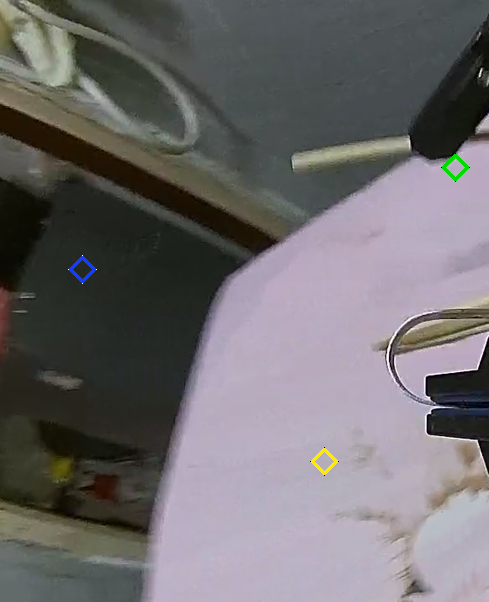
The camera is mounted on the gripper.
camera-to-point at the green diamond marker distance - 28.5 cm
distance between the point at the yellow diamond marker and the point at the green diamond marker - 19.0 cm
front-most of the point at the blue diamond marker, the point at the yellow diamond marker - the point at the yellow diamond marker
